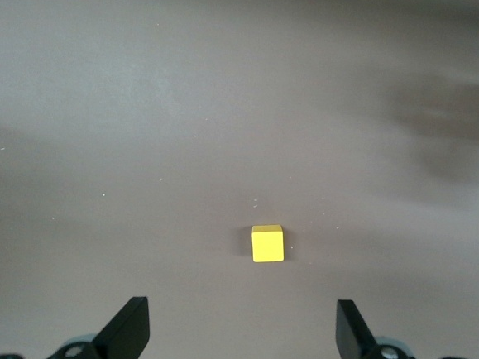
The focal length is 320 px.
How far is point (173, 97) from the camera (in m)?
0.541
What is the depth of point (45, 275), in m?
0.580
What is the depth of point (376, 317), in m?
0.583
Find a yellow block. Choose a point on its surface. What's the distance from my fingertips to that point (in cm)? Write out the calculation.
Where the fingertips would meet: pixel (245, 307), depth ≈ 16.4 cm
Yellow block: pixel (267, 236), depth ≈ 51.9 cm
Forward = object depth - fingertip depth = 51.9 - 16.4 = 35.5 cm
Right of the fingertips ≈ 1.2 cm
Down from the fingertips ≈ 1.5 cm
Distance = √(forward² + right² + down²) = √(35.5² + 1.2² + 1.5²) = 35.6 cm
